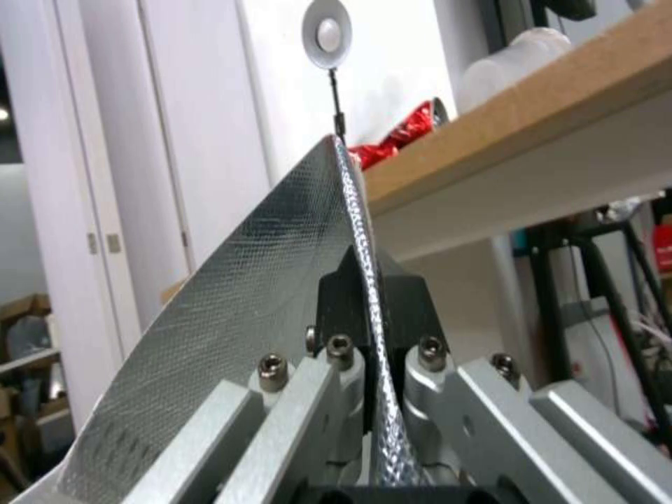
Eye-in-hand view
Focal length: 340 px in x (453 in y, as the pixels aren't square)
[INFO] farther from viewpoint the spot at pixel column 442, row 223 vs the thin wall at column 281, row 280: The spot at pixel column 442, row 223.
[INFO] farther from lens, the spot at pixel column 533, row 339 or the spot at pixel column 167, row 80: The spot at pixel column 167, row 80.
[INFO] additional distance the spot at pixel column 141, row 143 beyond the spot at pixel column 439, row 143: 105 cm.
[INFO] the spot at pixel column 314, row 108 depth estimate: 129 cm.
